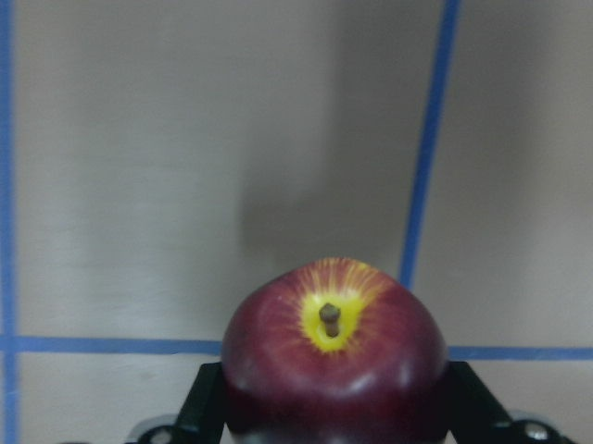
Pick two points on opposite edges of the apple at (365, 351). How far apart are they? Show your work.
Physical size ≈ 7.7 cm
Endpoints: (221, 351), (447, 351)
Size in pixels = 447 − 221 = 226 px
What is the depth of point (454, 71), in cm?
25.5
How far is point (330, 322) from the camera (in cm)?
13.8
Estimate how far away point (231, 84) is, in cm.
24.3
